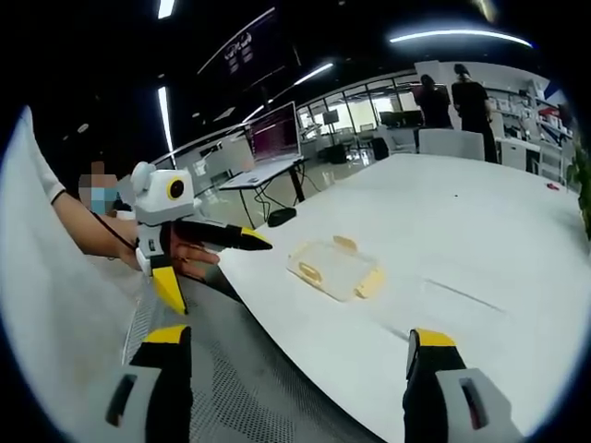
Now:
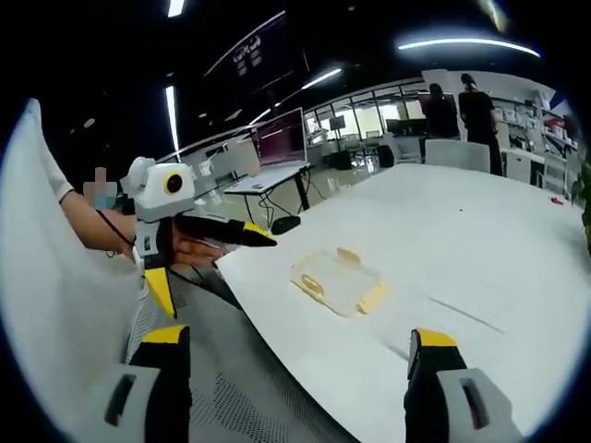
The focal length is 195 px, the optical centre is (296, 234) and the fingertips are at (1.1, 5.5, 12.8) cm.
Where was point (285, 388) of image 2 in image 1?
[287, 379]
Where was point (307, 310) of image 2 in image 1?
[306, 296]
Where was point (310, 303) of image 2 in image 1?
[308, 289]
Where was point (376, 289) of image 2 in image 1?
[373, 273]
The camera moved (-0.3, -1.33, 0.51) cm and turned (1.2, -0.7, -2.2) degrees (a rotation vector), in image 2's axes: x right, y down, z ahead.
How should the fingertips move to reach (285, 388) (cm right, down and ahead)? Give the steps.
Same point in image 1: (287, 379)
Lens distortion: too large to triangulate
Depth by eye: about 20.3 cm
Right of the camera: about -1.4 cm
Down from the camera: about 20.8 cm
From the fingertips = (right, down, depth) - fingertips = (-1.4, 20.8, 20.3) - (1.1, 5.5, 12.8) = (-2.5, 15.3, 7.5) cm
Would closing now pinch that exact spot? no
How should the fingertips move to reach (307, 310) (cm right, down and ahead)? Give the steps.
Same point in image 1: (306, 296)
Lens distortion: small
Corrected for the turn = (306, 296) rotated by (-1.2, 0.7, 2.2) degrees = (306, 301)
Shift in y = 301 - 310 = -9 px, too small to triangulate
Depth by eye: about 31.2 cm
Right of the camera: about 2.0 cm
Down from the camera: about 12.9 cm
From the fingertips = (right, down, depth) - fingertips = (2.0, 12.9, 31.2) - (1.1, 5.5, 12.8) = (0.9, 7.4, 18.4) cm
Would closing now pinch that exact spot? no
